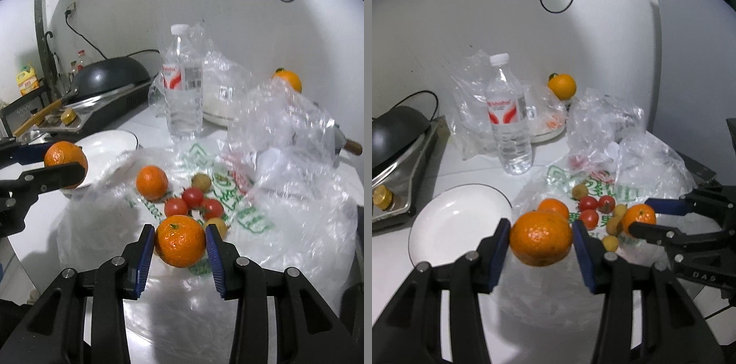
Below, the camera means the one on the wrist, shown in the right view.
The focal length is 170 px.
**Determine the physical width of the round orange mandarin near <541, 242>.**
About 4 centimetres.

